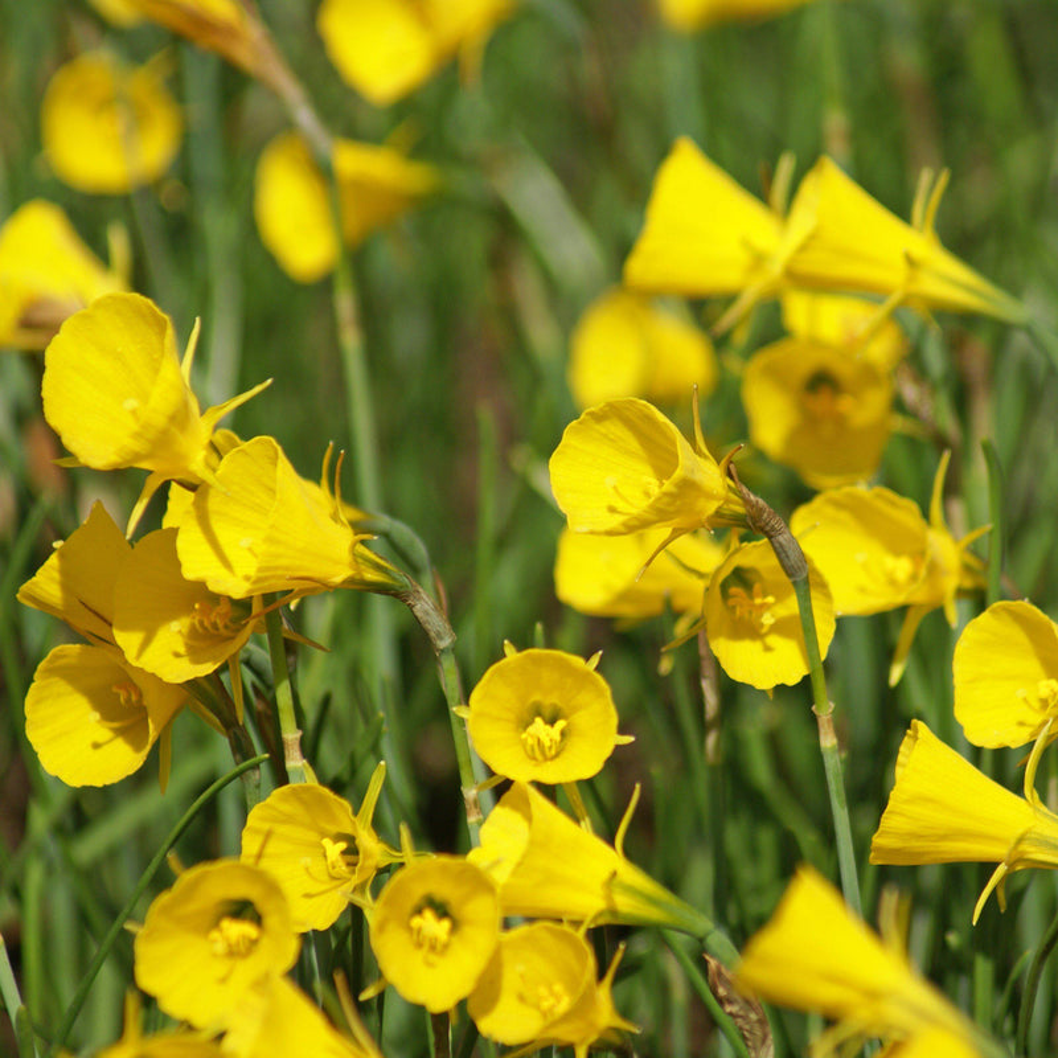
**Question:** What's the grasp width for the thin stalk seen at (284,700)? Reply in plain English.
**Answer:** Around 3 mm, I'd say.

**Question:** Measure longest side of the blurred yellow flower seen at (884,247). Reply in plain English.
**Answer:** Maybe 53 mm.

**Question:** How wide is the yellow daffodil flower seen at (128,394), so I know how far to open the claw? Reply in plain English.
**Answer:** Probably around 33 mm.

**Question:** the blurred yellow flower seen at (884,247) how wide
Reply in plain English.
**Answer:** It's about 27 mm across.

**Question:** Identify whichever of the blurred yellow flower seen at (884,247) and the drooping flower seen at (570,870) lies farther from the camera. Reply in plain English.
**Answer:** Farther: the blurred yellow flower

